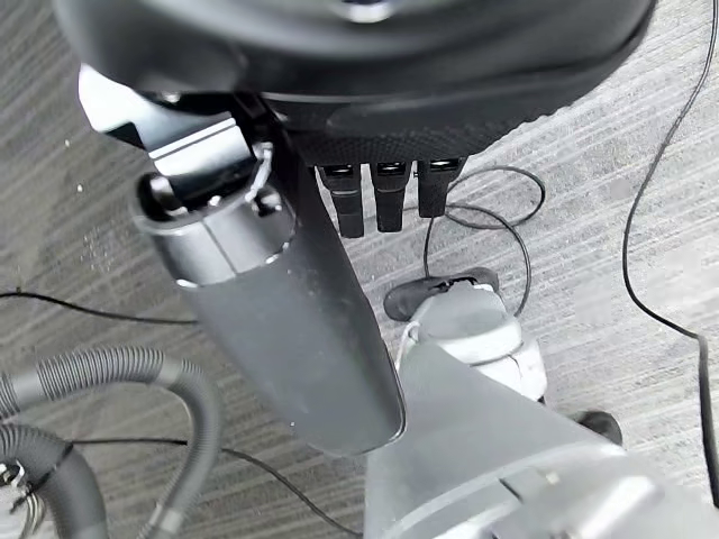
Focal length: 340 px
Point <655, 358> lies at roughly 599 millimetres from the camera.
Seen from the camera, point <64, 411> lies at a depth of 919 millimetres.
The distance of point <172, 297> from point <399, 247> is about 542 millimetres.
